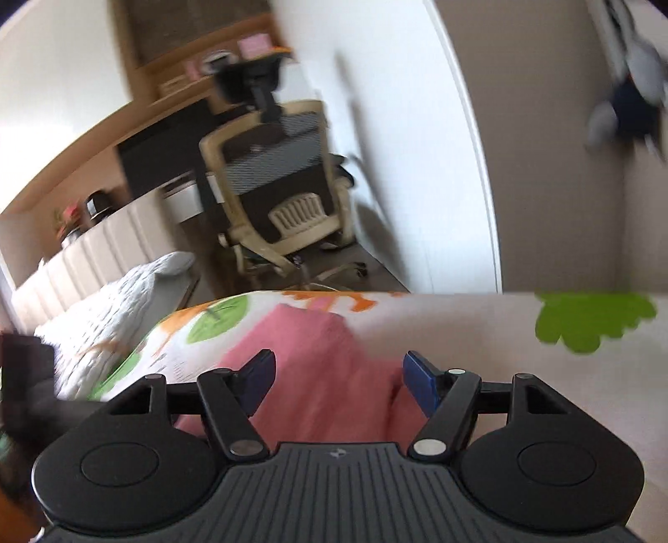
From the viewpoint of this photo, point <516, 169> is 48.0 cm away.
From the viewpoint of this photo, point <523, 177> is 48.7 cm away.
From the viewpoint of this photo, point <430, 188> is 76.1 cm away.
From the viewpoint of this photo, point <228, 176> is 93.5 cm away.
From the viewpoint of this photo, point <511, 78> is 40.6 cm away.
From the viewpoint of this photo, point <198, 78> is 140.8 cm away.
